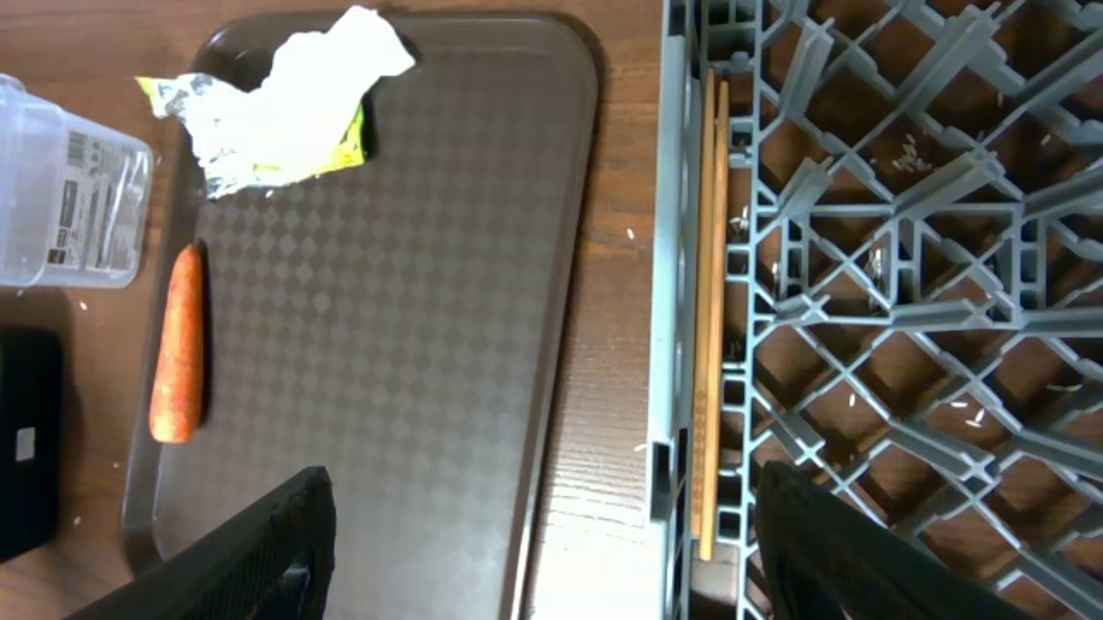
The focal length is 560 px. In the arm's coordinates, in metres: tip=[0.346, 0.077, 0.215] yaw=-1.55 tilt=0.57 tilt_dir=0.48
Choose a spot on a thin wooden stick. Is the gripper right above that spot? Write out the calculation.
Thin wooden stick: pixel (707, 192)
Where the gripper would land: (659, 401)
Gap right in the picture: about 0.027 m
Gap up in the picture: about 0.108 m
Picture right, in the arm's axes = (cos(yaw), sin(yaw)) = (cos(-1.55), sin(-1.55)) = (0.021, -1.000)
Picture up, in the arm's axes = (-sin(yaw), cos(yaw)) = (1.000, 0.021)
Move = gap right * picture right + gap up * picture up = 0.027 * (0.021, -1.000) + 0.108 * (1.000, 0.021) = (0.109, -0.025) m
New position = tip + move = (0.346, 0.077) + (0.109, -0.025) = (0.455, 0.052) m
Distance to move = sqrt(0.109^2 + (-0.025)^2) = 0.112 m
Lined up (within 0.02 m)? 0.112 >= 0.02, so no
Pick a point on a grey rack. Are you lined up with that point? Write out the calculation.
Grey rack: pixel (741, 28)
Where the gripper would land: (659, 401)
Gap right in the picture: about 0.047 m
Gap up in the picture: about 0.197 m
Picture right, in the arm's axes = (cos(yaw), sin(yaw)) = (cos(-1.55), sin(-1.55)) = (0.021, -1.000)
Picture up, in the arm's axes = (-sin(yaw), cos(yaw)) = (1.000, 0.021)
Move = gap right * picture right + gap up * picture up = 0.047 * (0.021, -1.000) + 0.197 * (1.000, 0.021) = (0.198, -0.043) m
New position = tip + move = (0.346, 0.077) + (0.198, -0.043) = (0.544, 0.034) m
Distance to move = sqrt(0.198^2 + (-0.043)^2) = 0.203 m
Lined up (within 0.02 m)? 0.203 >= 0.02, so no
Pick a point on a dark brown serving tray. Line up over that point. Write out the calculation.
Dark brown serving tray: pixel (388, 267)
Where the gripper would land: (659, 401)
Gap right in the picture: about -0.170 m
Gap up in the picture: about 0.081 m
Picture right, in the arm's axes = (cos(yaw), sin(yaw)) = (cos(-1.55), sin(-1.55)) = (0.021, -1.000)
Picture up, in the arm's axes = (-sin(yaw), cos(yaw)) = (1.000, 0.021)
Move = gap right * picture right + gap up * picture up = -0.170 * (0.021, -1.000) + 0.081 * (1.000, 0.021) = (0.077, 0.172) m
New position = tip + move = (0.346, 0.077) + (0.077, 0.172) = (0.423, 0.249) m
Distance to move = sqrt(0.077^2 + 0.172^2) = 0.188 m
Lined up before the move (within 0.02 m)? 0.188 >= 0.02, so no
